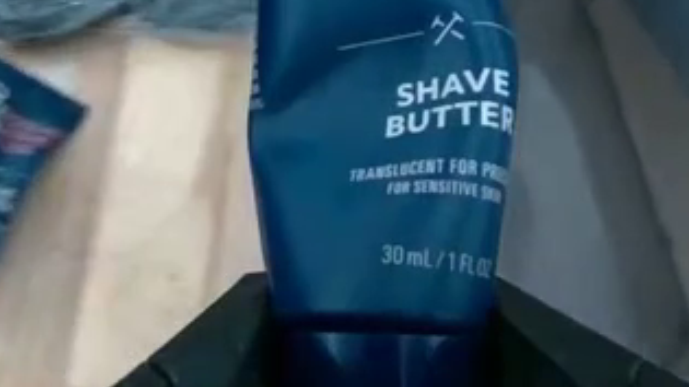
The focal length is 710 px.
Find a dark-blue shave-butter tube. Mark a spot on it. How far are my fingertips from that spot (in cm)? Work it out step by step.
Where the fingertips would meet: pixel (363, 304), depth ≈ 10.9 cm
Dark-blue shave-butter tube: pixel (386, 112), depth ≈ 8.9 cm
Ahead = object depth − fingertip depth = 8.9 − 10.9 = -2.0 cm
Right of the fingertips ≈ 0.1 cm
Down from the fingertips ≈ -2.7 cm
Total distance = √(ahead² + right² + down²) = √((-2.0)² + 0.1² + (-2.7)²) = 3.4 cm
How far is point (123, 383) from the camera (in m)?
0.071
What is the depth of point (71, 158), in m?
0.274
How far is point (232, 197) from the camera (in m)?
0.269
